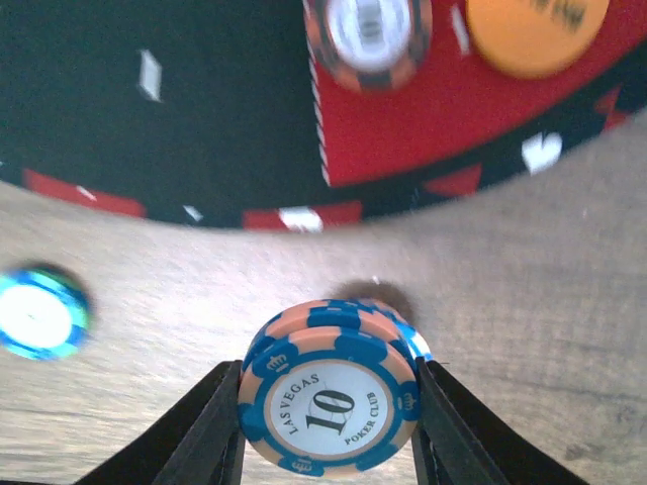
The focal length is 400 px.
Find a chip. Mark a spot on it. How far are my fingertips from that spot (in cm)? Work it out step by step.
Where the fingertips would meet: pixel (328, 384), depth ≈ 9.5 cm
Chip: pixel (371, 42), depth ≈ 12.5 cm
Forward = object depth − fingertip depth = 12.5 − 9.5 = 3.0 cm
Right of the fingertips ≈ 1.4 cm
Down from the fingertips ≈ -9.8 cm
Total distance = √(forward² + right² + down²) = √(3.0² + 1.4² + (-9.8)²) = 10.3 cm
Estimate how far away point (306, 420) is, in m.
0.09
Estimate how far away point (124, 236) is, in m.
0.16
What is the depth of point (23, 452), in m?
0.19
